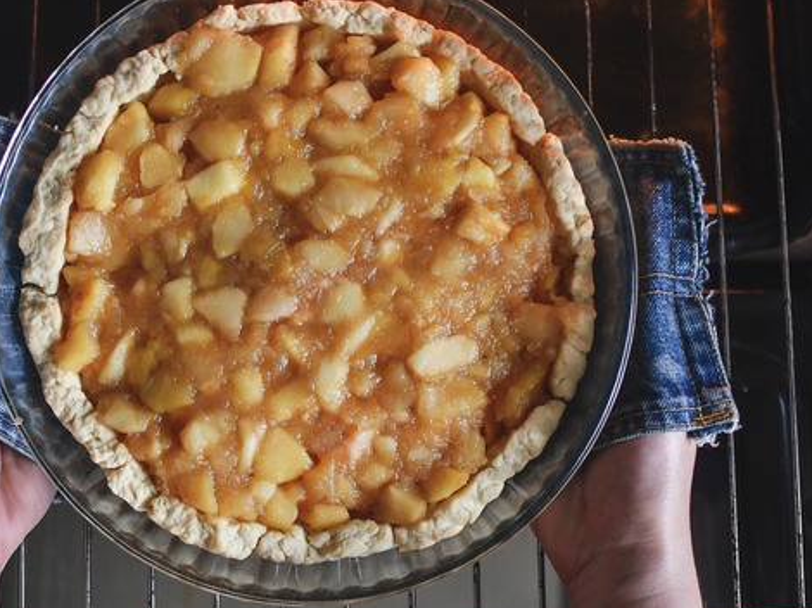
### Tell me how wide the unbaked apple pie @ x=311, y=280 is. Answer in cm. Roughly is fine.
23cm.

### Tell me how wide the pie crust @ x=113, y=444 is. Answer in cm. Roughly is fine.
24cm.

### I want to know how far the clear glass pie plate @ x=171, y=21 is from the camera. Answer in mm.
910mm.

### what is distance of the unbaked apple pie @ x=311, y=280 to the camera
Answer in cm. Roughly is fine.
85cm.

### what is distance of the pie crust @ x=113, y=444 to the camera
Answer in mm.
867mm.

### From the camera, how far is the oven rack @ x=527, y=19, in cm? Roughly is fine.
105cm.

